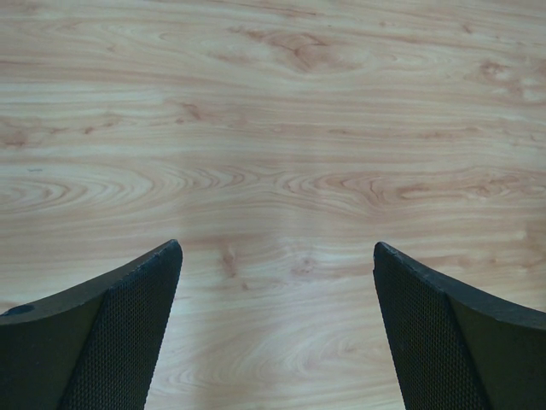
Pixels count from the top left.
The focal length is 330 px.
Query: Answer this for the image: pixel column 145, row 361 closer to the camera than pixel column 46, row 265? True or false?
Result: True
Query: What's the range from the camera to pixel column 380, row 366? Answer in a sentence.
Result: Pixel column 380, row 366 has a depth from the camera of 401 millimetres.
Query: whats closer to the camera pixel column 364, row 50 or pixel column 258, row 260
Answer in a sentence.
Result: Between pixel column 364, row 50 and pixel column 258, row 260, the one closer to the camera is pixel column 258, row 260.
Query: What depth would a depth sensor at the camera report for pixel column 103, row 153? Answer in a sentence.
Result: In this image, the depth of pixel column 103, row 153 is roughly 358 millimetres.
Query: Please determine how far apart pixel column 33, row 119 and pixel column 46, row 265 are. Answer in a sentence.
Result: The distance from pixel column 33, row 119 to pixel column 46, row 265 is 153 millimetres.
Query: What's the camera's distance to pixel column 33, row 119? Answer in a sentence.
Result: The camera sees pixel column 33, row 119 at a depth of 345 millimetres.
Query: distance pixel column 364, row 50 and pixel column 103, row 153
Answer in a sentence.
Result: The straight-line distance between pixel column 364, row 50 and pixel column 103, row 153 is 361 millimetres.
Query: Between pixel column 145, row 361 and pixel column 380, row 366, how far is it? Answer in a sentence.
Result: The real-world distance between pixel column 380, row 366 and pixel column 145, row 361 is approximately 363 millimetres.
